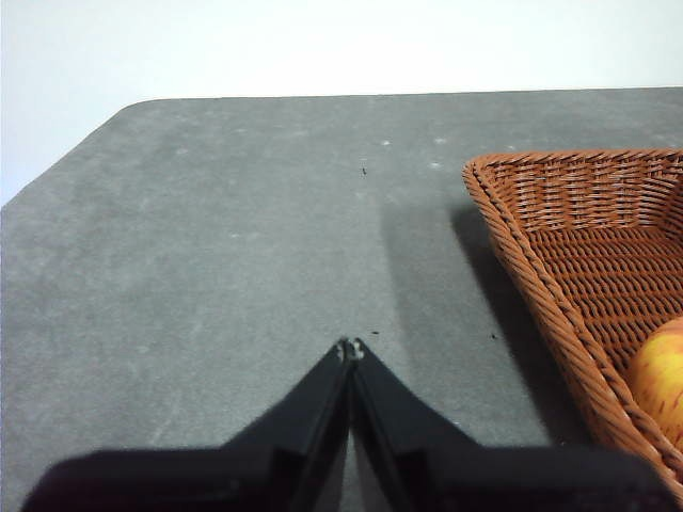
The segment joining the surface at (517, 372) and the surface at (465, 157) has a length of 12.4 inches.
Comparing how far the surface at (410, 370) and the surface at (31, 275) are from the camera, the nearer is the surface at (410, 370).
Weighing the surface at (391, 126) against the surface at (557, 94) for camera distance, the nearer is the surface at (391, 126).
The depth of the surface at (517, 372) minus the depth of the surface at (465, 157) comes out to -10.2 inches.
